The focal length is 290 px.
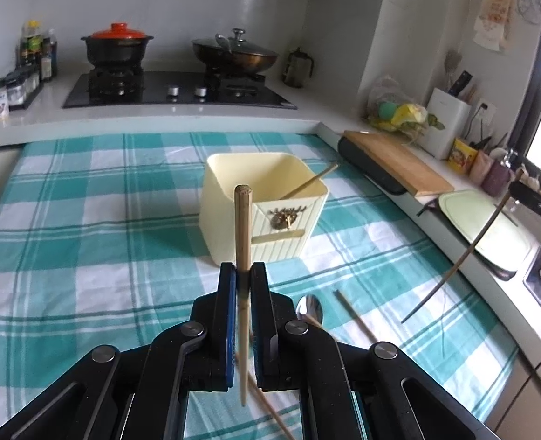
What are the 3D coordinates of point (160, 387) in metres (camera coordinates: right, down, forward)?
(-0.022, 0.036, 0.050)

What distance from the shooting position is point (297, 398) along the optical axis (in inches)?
11.45

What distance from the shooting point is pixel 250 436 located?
9.60 inches

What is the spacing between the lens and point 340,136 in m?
0.829

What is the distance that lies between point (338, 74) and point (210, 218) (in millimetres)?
971

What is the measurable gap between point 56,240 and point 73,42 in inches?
38.10

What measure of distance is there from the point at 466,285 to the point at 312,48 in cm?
116.7

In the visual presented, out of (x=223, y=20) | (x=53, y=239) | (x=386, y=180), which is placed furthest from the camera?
(x=223, y=20)

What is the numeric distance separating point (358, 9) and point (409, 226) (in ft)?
2.859

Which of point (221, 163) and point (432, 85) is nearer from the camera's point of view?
point (221, 163)

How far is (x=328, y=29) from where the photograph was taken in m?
1.054

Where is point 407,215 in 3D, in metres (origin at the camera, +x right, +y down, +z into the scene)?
(0.349, -0.007, 0.674)

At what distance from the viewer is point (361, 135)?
83.1 cm

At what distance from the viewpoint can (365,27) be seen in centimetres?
88.3

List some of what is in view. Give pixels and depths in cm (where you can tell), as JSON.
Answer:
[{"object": "wooden chopstick", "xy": [243, 225]}, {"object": "cream utensil holder", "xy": [289, 237], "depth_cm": 43.0}, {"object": "hob", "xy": [177, 90], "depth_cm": 76.2}, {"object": "wok", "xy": [236, 55], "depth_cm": 80.6}, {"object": "table", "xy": [65, 225], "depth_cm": 38.7}, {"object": "red-lidded pot", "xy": [117, 45], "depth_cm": 65.9}]

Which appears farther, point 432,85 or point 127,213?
point 432,85

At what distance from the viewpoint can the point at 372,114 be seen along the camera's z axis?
3.352ft

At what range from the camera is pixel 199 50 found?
0.841 meters
